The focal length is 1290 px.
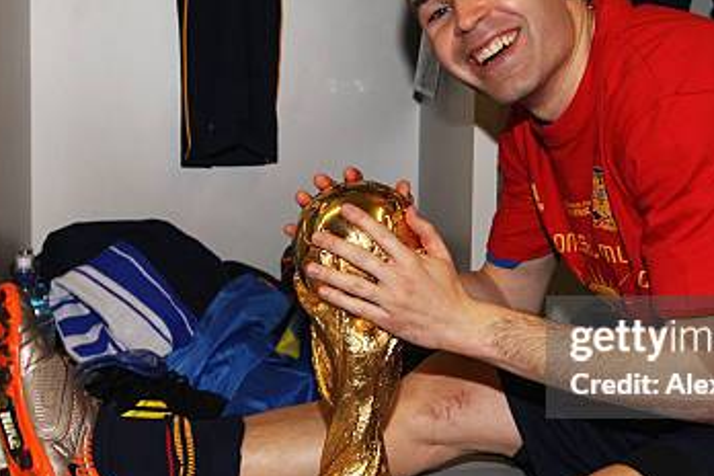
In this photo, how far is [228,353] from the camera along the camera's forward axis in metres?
2.09

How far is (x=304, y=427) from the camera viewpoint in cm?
179

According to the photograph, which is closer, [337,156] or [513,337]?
[513,337]

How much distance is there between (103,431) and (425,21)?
0.69 meters

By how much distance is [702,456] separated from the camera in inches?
57.1

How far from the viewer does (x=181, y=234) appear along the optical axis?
7.77 feet

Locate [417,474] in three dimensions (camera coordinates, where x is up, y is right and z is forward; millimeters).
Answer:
(-344, 88, 1878)

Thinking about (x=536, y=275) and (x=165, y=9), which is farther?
(x=165, y=9)

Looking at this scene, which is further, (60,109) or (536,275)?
(60,109)

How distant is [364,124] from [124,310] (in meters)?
0.75

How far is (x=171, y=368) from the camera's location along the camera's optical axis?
2.09 metres

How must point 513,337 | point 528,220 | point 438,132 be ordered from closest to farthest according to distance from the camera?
point 513,337, point 528,220, point 438,132

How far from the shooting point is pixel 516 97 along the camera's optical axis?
1610mm

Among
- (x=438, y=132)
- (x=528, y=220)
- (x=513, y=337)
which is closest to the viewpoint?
(x=513, y=337)

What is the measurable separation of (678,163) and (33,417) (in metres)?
0.88

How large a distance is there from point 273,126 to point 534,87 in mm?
925

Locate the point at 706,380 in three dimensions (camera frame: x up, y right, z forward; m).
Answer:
(-0.16, 0.39, 1.41)

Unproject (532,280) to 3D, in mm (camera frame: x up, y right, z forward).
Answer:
(-64, 265, 1940)

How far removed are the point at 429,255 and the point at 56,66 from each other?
134 centimetres

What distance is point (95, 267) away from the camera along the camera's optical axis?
2.20 meters

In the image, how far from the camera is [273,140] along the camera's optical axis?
2.44 metres

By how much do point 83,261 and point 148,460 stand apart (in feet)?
2.00

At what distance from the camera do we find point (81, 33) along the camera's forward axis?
8.45 feet
